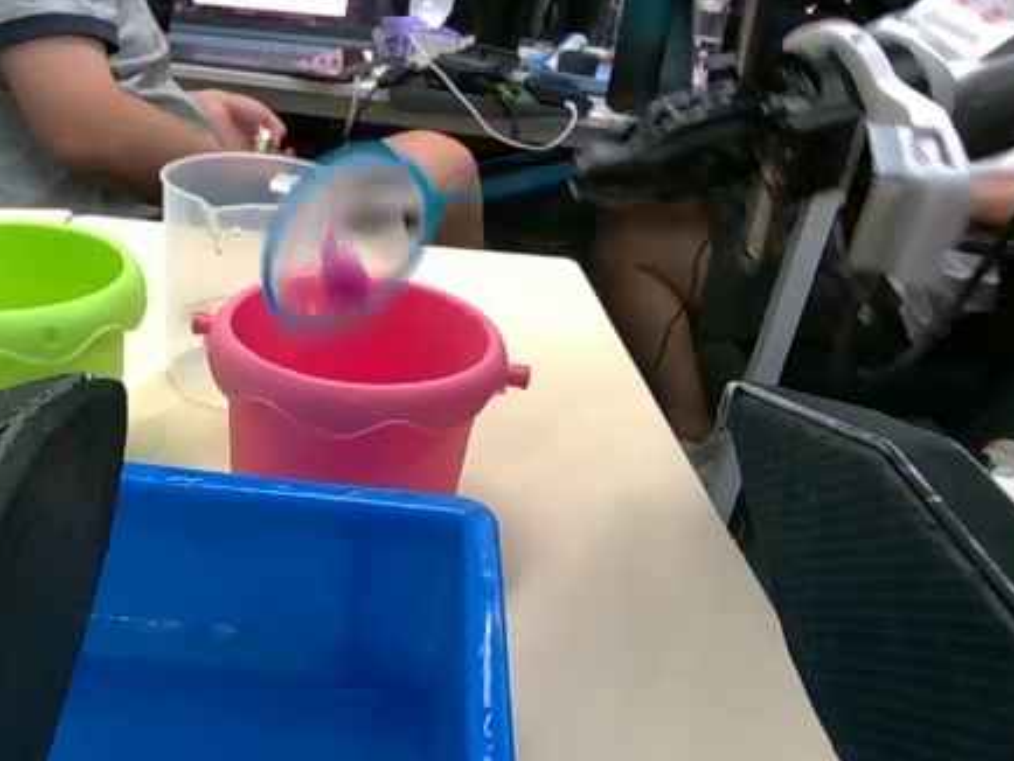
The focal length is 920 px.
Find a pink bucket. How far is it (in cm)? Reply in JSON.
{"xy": [374, 400], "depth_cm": 31.8}
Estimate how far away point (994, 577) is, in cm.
6.1
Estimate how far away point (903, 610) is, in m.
0.068
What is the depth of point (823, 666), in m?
0.079
